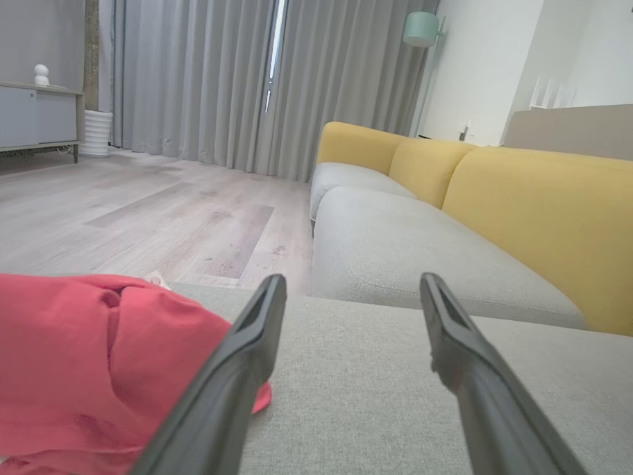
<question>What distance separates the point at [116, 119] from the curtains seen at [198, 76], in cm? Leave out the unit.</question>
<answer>89.8</answer>
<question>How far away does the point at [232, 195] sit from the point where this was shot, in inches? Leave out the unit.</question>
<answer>100.1</answer>
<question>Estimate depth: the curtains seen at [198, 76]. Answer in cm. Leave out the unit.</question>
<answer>344.9</answer>
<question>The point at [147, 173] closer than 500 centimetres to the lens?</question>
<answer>Yep.</answer>
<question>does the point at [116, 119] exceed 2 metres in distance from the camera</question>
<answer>Yep.</answer>
